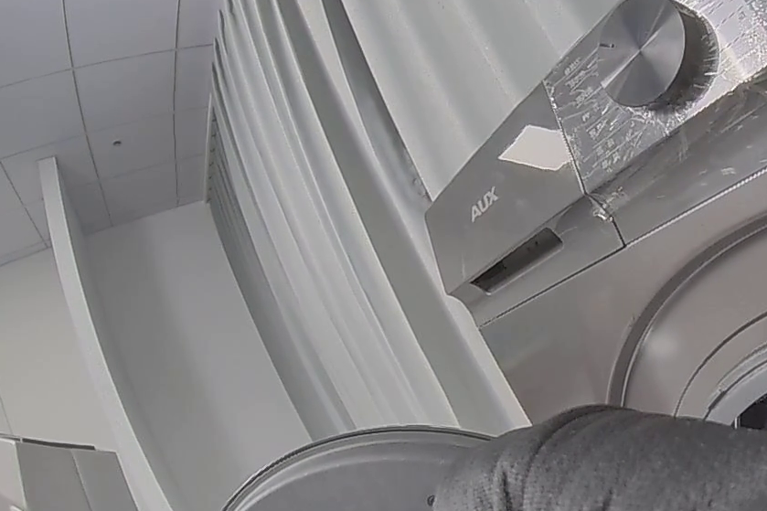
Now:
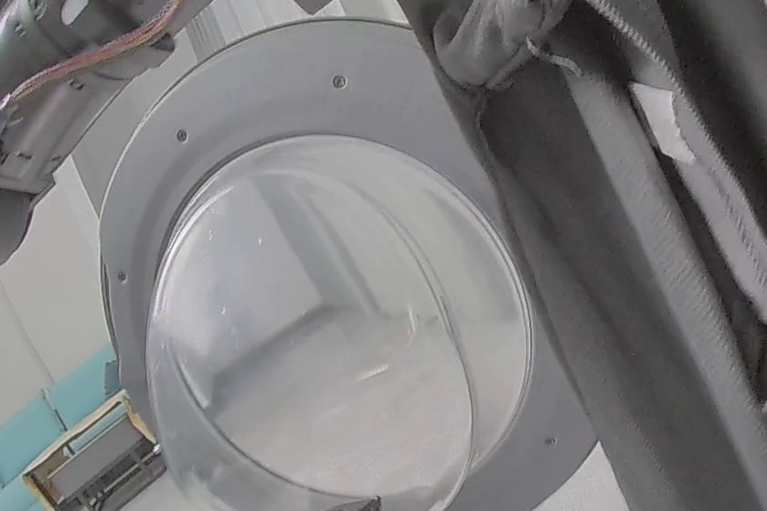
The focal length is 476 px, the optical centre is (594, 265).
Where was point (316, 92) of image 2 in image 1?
[412, 508]
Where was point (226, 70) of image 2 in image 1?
[321, 481]
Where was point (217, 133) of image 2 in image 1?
out of view
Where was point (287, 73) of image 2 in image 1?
[382, 490]
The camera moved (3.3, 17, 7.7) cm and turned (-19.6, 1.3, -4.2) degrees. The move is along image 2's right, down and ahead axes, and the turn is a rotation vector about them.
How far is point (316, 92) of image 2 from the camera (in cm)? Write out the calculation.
Match in image 1: (412, 508)
Lens distortion: too large to triangulate
Depth ≈ 28.0 cm
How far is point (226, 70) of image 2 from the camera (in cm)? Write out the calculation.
Match in image 1: (321, 481)
Lens distortion: too large to triangulate
Depth ≈ 26.3 cm
